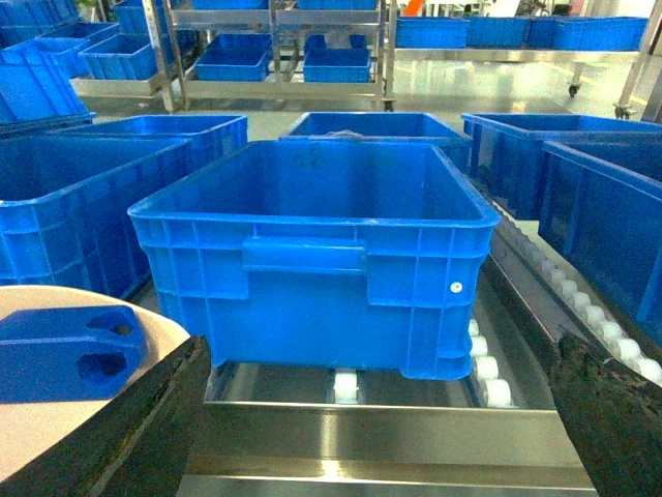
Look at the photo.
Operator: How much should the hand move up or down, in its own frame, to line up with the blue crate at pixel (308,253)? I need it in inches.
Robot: down by 3.7
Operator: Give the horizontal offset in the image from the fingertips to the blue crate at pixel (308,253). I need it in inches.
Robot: left by 1.4
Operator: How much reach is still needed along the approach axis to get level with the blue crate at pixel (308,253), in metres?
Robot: 0.212
